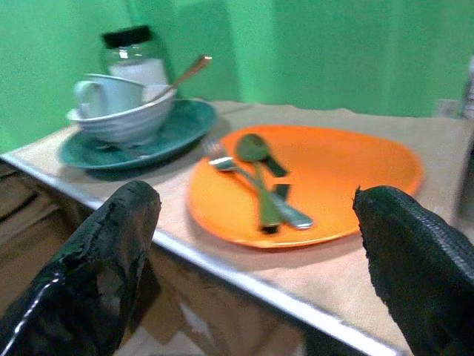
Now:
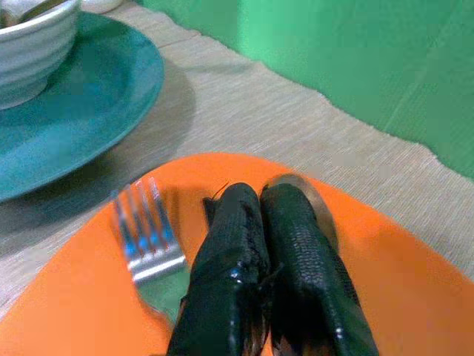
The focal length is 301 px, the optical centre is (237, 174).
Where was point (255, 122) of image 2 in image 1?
[262, 121]
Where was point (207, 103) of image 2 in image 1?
[236, 122]
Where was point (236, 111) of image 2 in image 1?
[251, 120]
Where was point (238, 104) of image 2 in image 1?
[251, 118]
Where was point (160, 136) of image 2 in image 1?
[219, 135]
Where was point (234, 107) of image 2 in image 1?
[249, 120]
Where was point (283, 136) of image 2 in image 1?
[276, 122]
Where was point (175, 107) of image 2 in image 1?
[221, 126]
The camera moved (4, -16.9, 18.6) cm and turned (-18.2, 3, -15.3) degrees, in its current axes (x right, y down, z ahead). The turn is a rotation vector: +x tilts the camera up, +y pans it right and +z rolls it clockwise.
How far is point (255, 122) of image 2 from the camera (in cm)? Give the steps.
Match in image 1: (262, 121)
Lens distortion: small
With the camera's turn undone = (262, 121) rotated by (18.2, -3, 15.3) degrees = (276, 22)
Parallax in y = 22 - 122 = -100 px
Pixels from centre = 22 - 174 = -152 px
Depth = (focal length * move down - pixels from centre * move ahead) / parallax = (301 * (-16.9) - (-152) * 18.6) / (-100) = (-5086.9 - (-2827.2)) / (-100) = -2259.7 / (-100) = 22.6 cm
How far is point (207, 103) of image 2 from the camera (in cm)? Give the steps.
Match in image 1: (236, 122)
Lens distortion: small
With the camera's turn undone = (236, 122) rotated by (18.2, -3, 15.3) degrees = (248, 15)
Parallax in y = 15 - 103 = -88 px
Pixels from centre = 15 - 174 = -159 px
Depth = (focal length * move down - pixels from centre * move ahead) / parallax = (301 * (-16.9) - (-159) * 18.6) / (-88) = (-5086.9 - (-2957.4)) / (-88) = -2129.5 / (-88) = 24.2 cm
